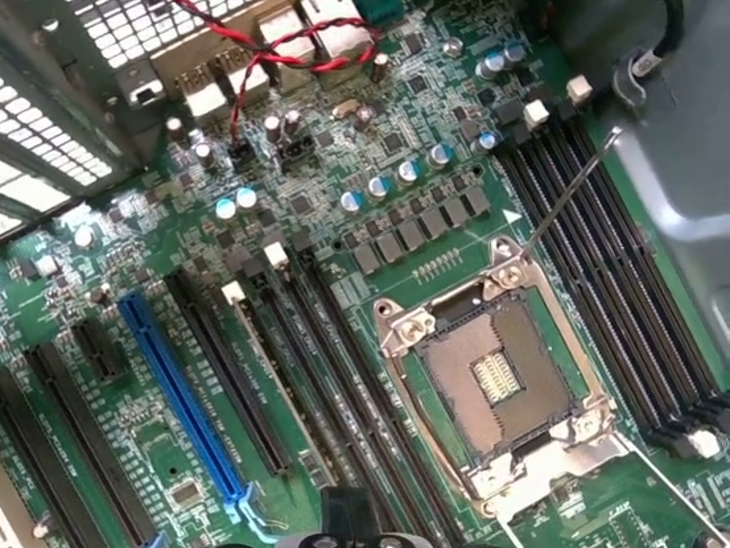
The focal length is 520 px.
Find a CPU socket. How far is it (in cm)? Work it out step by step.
Pixel: (495, 375)
Edges: (416, 423), (579, 338)
Span in the image = √((579 - 416)² + (423 - 338)²) = 184 px
True span ≈ 7.8 cm
Distance = focal length · true span / span in the image = 520 · 7.8 / 184 = 22.0 cm
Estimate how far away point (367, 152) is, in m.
0.215
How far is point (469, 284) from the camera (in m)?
0.208
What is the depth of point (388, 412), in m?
0.210
